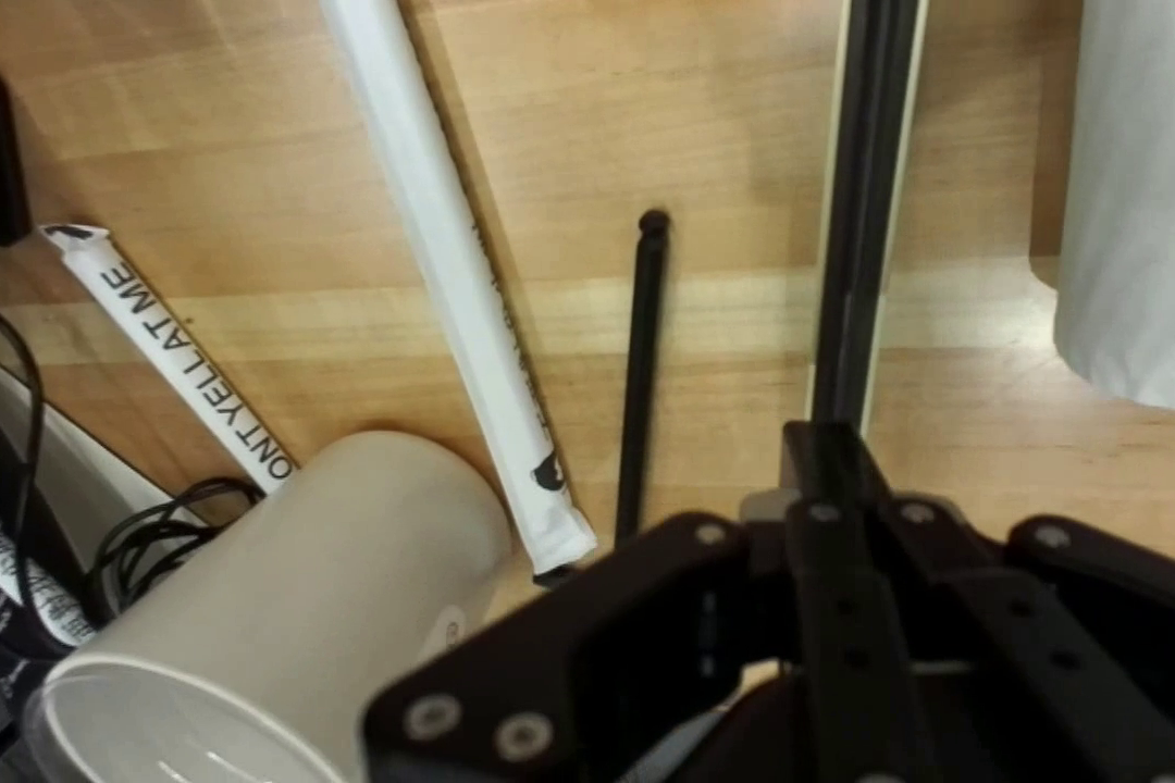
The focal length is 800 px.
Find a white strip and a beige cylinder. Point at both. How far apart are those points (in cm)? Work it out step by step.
White strip: at (373, 52), depth ≈ 21.2 cm
Beige cylinder: at (214, 692), depth ≈ 20.6 cm
Gap in the image plane ≈ 17.2 cm
Depth gap = 21.2 - 20.6 = 0.6 cm
Distance = √(gap in the image plane² + depth gap²) = √(17.2² + 0.6²) = 17.2 cm
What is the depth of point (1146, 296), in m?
0.158
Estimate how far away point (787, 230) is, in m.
0.225
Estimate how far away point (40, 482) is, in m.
0.341
